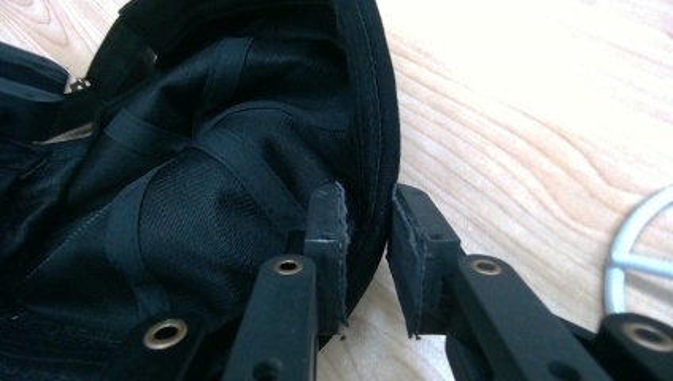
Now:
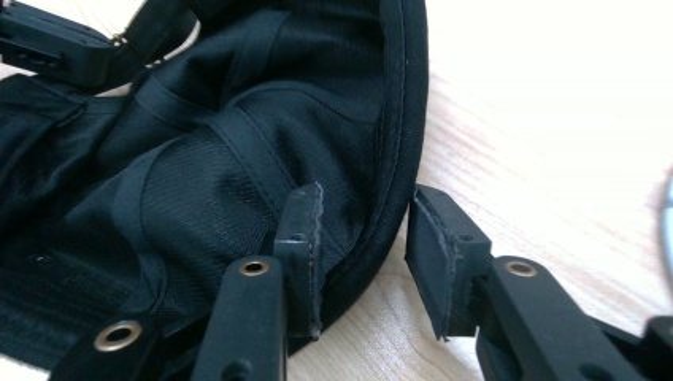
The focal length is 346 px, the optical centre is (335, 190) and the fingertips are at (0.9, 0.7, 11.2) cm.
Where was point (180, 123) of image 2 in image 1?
[156, 152]
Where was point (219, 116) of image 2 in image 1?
[204, 138]
